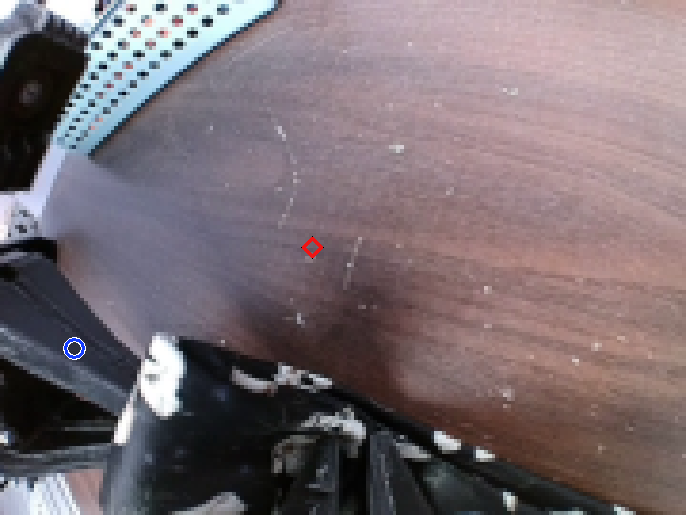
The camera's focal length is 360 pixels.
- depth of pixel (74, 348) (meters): 0.08
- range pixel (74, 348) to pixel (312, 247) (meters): 0.09
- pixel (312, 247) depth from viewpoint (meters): 0.13
